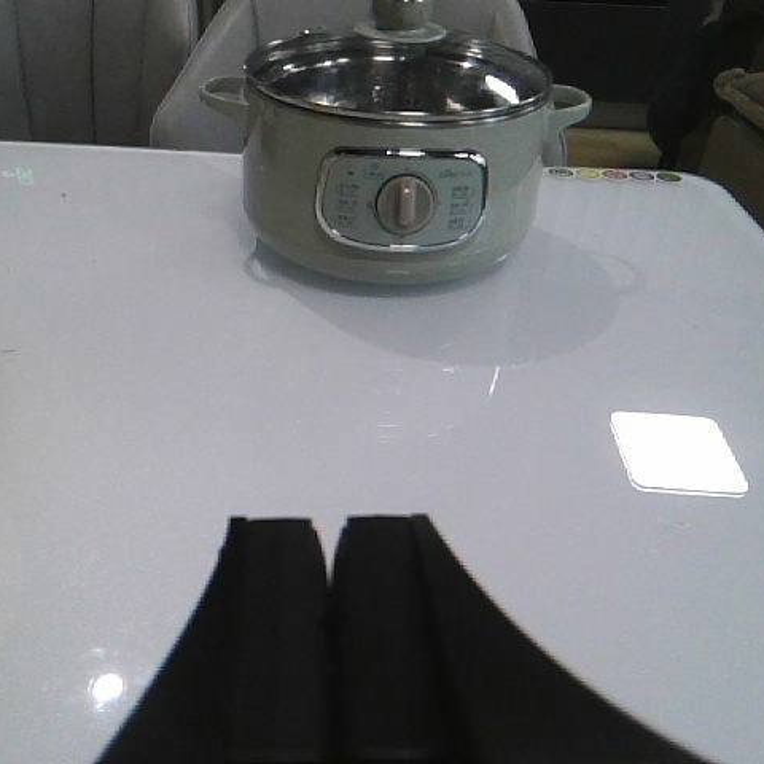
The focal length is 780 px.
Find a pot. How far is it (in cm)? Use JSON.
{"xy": [392, 155], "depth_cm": 52.9}
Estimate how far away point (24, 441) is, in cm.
45.9
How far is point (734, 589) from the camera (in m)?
0.385
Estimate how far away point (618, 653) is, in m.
0.354
